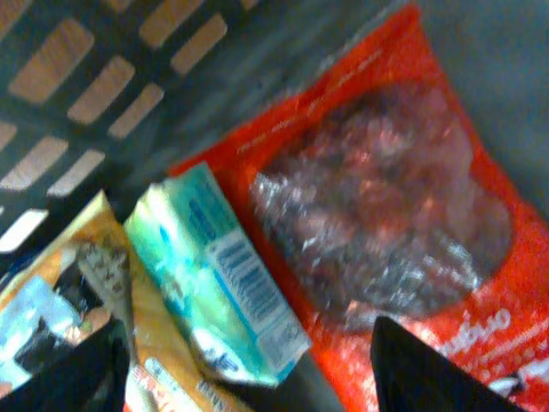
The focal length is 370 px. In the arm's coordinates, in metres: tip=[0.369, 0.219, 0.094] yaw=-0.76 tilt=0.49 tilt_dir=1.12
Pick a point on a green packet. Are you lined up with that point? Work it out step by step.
Green packet: at (222, 295)
Going straight down, the gripper lands at: (276, 283)
Offset right in the image ~ -0.015 m
Offset up in the image ~ 0.003 m
Image right, in the arm's axes = (cos(yaw), sin(yaw)) = (cos(-0.76), sin(-0.76)) = (0.725, -0.689)
Image up, in the arm's axes = (-sin(yaw), cos(yaw)) = (0.689, 0.725)
Move = offset right * image right + offset up * image up = -0.015 * (0.725, -0.689) + 0.003 * (0.689, 0.725) = (-0.009, 0.013) m
New position = tip + move = (0.369, 0.219) + (-0.009, 0.013) = (0.360, 0.232) m
Length of the move = sqrt((-0.009)**2 + 0.013**2) = 0.016 m
Lined up (within 0.02 m)? 0.016 < 0.02, so yes
